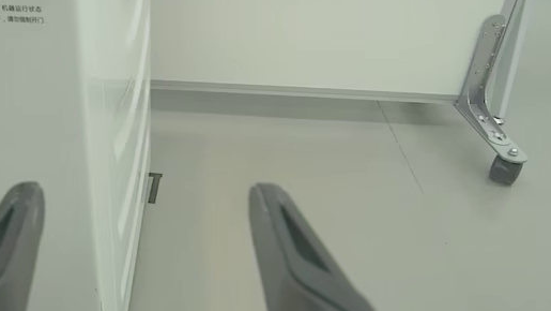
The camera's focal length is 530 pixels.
Distance (the spot at x=279, y=49, the spot at x=446, y=107) (centimetres) ... 43
Distance (the spot at x=361, y=123, the spot at x=233, y=267) (centimetres) ... 50
Distance (the spot at x=213, y=188, the spot at x=104, y=5) (centimetres) ... 56
camera depth of the spot at x=279, y=49 (centimetres) ... 98
measured depth of the spot at x=104, y=5 (centimetres) ... 34
depth reading for the spot at x=424, y=305 (centimetres) ... 73
deeper object, the spot at x=446, y=107 vs the spot at x=233, y=267 ... spot at x=446, y=107
